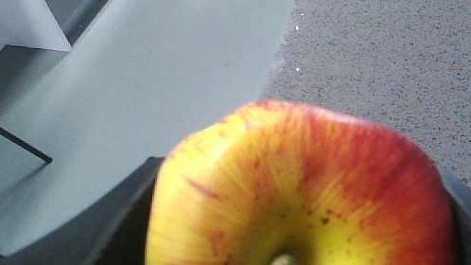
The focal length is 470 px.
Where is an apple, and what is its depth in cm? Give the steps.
Location: (294, 209)
Edges: (151, 209), (450, 209)
Size in the image = 450 − 151 = 299 px
Real size ≈ 5.9 cm
Depth = focal length × real size ÷ size in the image = 470 × 5.9 ÷ 299 = 9.3 cm
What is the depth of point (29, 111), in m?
1.793
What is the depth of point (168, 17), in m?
2.117
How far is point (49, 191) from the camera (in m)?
1.537
